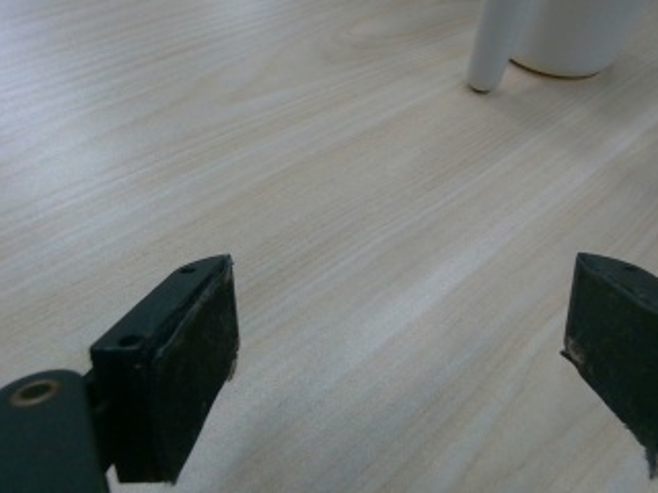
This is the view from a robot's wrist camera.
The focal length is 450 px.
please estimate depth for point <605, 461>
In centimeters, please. About 11.4 centimeters.
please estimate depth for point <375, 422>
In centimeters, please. About 12.2 centimeters.
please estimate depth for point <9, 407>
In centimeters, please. About 6.2 centimeters.
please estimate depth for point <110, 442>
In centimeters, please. About 6.8 centimeters.
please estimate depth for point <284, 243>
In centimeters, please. About 16.0 centimeters.
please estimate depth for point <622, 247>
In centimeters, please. About 16.0 centimeters.
